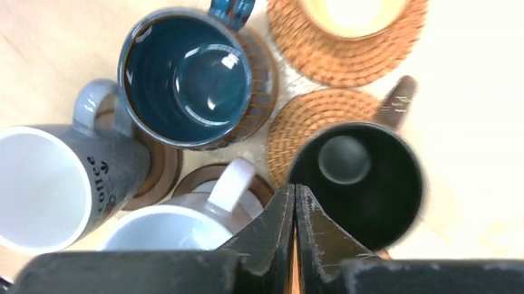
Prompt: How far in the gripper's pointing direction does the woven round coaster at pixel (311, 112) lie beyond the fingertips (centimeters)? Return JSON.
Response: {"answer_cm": 10.0}

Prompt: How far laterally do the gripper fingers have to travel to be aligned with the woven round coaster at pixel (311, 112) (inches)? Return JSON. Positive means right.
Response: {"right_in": 0.4}

